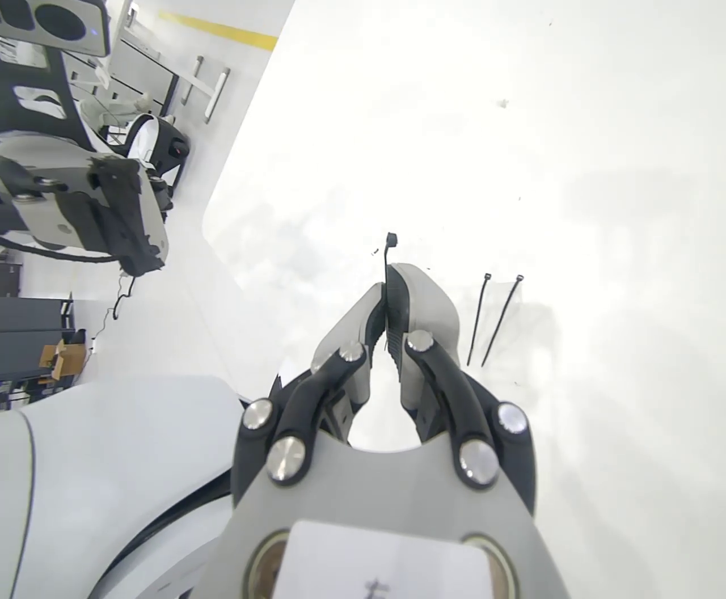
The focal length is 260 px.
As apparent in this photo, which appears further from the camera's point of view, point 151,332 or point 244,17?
point 151,332

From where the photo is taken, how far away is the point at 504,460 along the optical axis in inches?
2.36

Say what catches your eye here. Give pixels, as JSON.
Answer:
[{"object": "zip tie", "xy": [390, 240]}]

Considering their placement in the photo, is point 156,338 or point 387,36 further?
point 156,338

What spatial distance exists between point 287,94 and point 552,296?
0.546m

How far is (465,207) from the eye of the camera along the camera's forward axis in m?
0.270

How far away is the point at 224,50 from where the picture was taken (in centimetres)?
218.0

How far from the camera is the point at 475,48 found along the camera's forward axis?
285 mm

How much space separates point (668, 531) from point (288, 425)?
0.900 ft

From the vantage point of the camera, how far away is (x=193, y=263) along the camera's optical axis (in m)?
2.121

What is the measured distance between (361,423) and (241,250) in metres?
0.380

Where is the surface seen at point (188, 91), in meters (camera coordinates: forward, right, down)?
(2.481, -1.924, -1.851)

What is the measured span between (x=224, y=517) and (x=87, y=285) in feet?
16.250

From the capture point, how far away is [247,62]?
196.2 cm

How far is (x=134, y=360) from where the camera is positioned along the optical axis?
2.447m

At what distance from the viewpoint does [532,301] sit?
227mm

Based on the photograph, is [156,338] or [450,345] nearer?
[450,345]

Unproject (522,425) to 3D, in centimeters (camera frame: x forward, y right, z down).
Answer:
(6.5, 3.5, 3.7)
